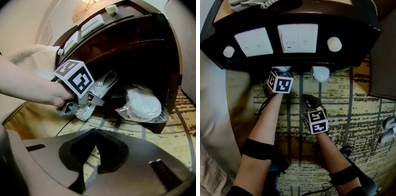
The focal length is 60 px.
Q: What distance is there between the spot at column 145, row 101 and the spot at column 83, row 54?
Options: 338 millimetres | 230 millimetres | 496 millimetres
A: 230 millimetres
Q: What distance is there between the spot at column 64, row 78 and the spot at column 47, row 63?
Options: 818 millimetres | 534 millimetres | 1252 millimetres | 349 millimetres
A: 349 millimetres
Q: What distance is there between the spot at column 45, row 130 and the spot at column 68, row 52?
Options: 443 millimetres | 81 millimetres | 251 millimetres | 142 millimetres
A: 443 millimetres
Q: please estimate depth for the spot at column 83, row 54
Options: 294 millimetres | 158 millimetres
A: 158 millimetres
